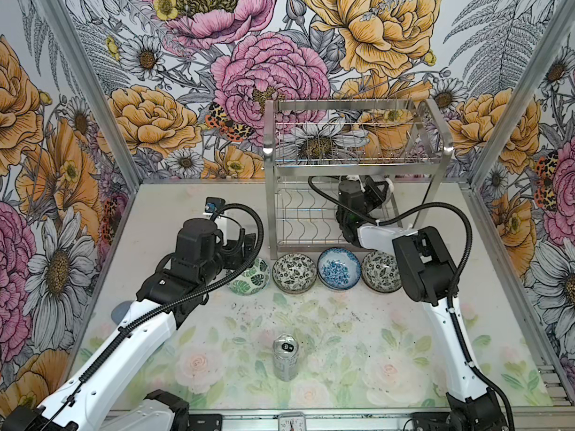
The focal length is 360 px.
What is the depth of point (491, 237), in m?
1.12
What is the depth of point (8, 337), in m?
0.71
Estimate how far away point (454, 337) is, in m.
0.67
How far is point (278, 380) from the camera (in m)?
0.82
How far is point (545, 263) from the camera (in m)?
0.95
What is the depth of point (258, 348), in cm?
86.8
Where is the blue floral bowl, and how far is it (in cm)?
(339, 269), 97.5 cm
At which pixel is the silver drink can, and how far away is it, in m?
(285, 347), 0.729 m
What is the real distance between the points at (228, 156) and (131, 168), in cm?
32.2
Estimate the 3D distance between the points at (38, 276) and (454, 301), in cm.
87.5
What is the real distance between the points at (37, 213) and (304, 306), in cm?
66.1
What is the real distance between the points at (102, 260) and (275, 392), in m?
0.64
